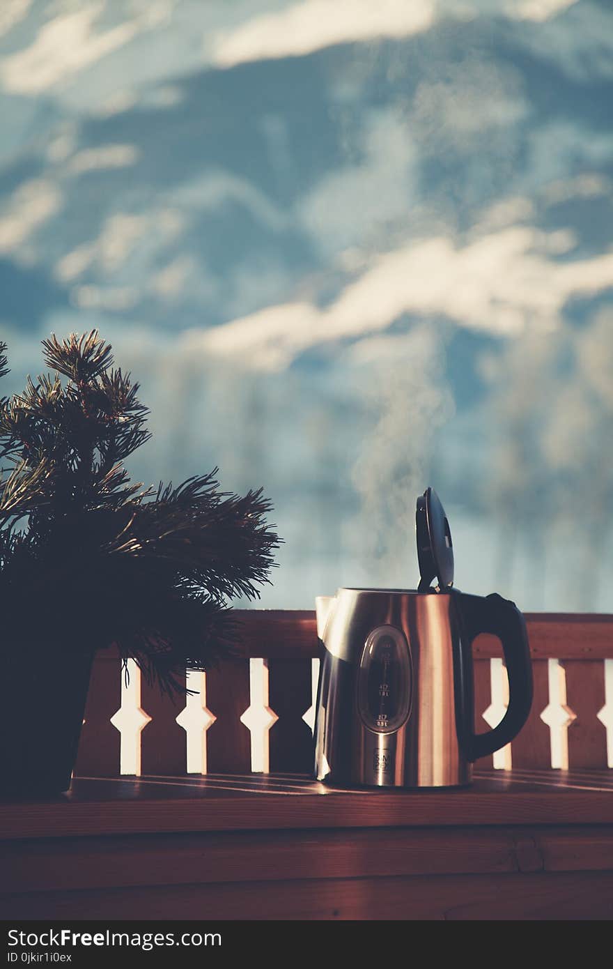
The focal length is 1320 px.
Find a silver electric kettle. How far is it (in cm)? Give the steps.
Position in the image: (414, 675)
Edges: (376, 785), (443, 509)
Size in the image = sqrt((443 - 376)^2 + (785 - 509)^2) = 284 px
Physical size ≈ 28.8 cm
Distance from the camera = focal length * physical size / size in the image = 1320 * 28.8 / 284 = 133.9 cm
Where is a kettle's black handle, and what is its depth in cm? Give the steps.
Position in the image: (515, 663)
Edges: (494, 593), (503, 744)
Size in the image = sqrt((503 - 494)^2 + (744 - 593)^2) = 151 px
Physical size ≈ 15.5 cm
Distance from the camera = focal length * physical size / size in the image = 1320 * 15.5 / 151 = 135.5 cm
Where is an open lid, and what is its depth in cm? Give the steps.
Position in the image: (433, 542)
Edges: (429, 487), (439, 588)
Size in the image = sqrt((439 - 429)^2 + (588 - 487)^2) = 101 px
Physical size ≈ 10.6 cm
Distance from the camera = focal length * physical size / size in the image = 1320 * 10.6 / 101 = 138.5 cm
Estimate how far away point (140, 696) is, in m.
1.50
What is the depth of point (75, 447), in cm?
133.1
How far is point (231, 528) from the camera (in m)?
1.32
